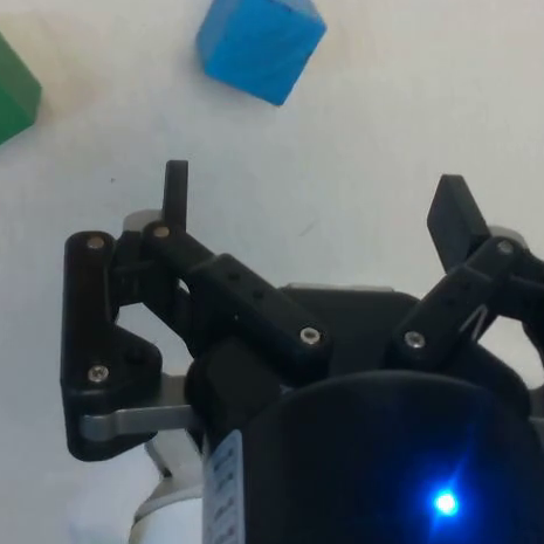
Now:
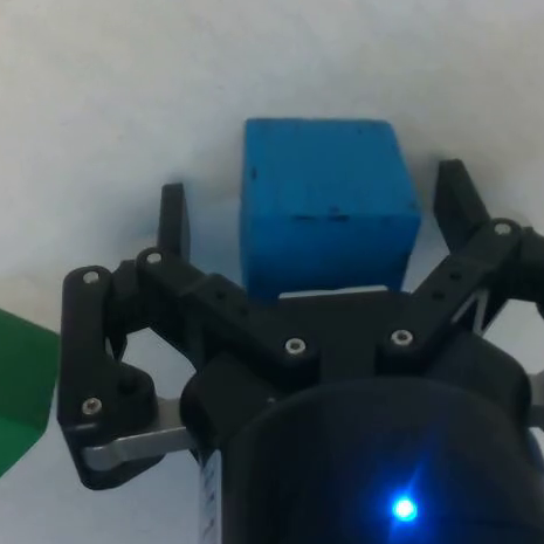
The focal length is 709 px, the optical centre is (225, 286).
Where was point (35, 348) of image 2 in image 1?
[26, 79]
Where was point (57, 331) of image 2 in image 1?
[39, 81]
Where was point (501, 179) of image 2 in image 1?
[352, 61]
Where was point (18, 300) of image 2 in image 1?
[24, 41]
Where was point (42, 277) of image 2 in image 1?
[51, 28]
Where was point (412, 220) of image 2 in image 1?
[318, 25]
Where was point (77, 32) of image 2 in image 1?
out of view
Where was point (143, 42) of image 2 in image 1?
out of view
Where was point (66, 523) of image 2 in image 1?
out of view
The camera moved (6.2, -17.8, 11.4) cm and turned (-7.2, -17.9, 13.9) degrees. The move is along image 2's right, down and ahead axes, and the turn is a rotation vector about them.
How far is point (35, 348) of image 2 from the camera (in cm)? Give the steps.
Same point in image 1: (26, 79)
Lens distortion: small
Corrected for the turn = (26, 79) rotated by (7.2, 17.9, -13.9) degrees = (193, 19)
Disparity in y = 19 − 348 = -329 px
Pixels from centre = 19 − 286 = -267 px
Depth = (focal length × move down − pixels from centre × move ahead) / disparity = (709 × (-17.8) − (-267) × 11.4) / (-329) = (-12620.2 − (-3043.8)) / (-329) = -9576.4 / (-329) = 29.1 cm
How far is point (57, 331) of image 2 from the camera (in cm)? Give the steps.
Same point in image 1: (39, 81)
Lens distortion: small
Corrected for the turn = (39, 81) rotated by (7.2, 17.9, -13.9) degrees = (206, 17)
Disparity in y = 17 − 331 = -314 px
Pixels from centre = 17 − 286 = -269 px
Depth = (focal length × move down − pixels from centre × move ahead) / disparity = (709 × (-17.8) − (-269) × 11.4) / (-314) = (-12620.2 − (-3066.6)) / (-314) = -9553.6 / (-314) = 30.4 cm
